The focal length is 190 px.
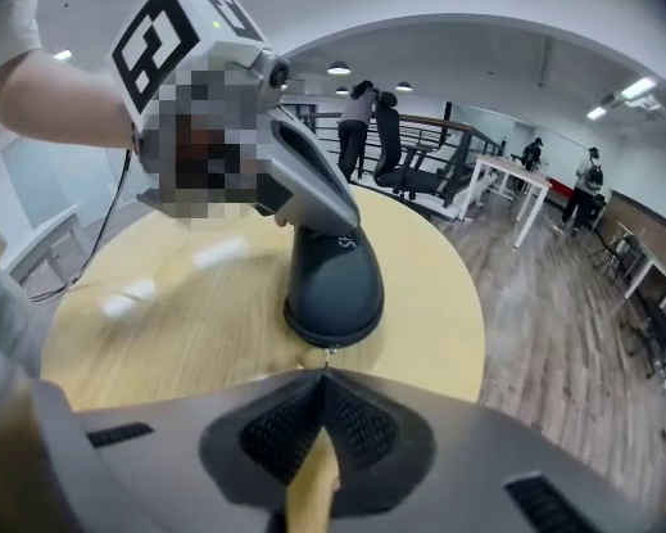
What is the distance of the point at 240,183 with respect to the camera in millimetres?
100

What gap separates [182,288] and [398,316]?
8.95 inches

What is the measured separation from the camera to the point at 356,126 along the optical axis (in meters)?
1.924

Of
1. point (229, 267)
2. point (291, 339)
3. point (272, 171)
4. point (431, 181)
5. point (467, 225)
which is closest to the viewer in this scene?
point (272, 171)

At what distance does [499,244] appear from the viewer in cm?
168.4

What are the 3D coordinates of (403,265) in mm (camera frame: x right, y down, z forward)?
(82, -2, 220)

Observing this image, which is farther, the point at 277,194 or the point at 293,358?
the point at 293,358

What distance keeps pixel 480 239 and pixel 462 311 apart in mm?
2104

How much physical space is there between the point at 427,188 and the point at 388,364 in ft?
5.664

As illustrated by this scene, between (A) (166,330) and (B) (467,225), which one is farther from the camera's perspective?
(B) (467,225)

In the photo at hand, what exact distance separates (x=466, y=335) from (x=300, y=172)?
0.184 m

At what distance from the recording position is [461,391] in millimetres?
113

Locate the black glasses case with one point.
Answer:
(334, 288)

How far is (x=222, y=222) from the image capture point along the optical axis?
29.4 centimetres

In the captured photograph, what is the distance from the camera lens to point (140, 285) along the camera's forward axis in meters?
0.177

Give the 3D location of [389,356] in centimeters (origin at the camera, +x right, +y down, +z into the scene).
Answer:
(4.4, 6.9, 13.9)

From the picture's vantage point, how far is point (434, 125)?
5.503 ft

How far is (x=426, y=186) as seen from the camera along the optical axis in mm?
1499
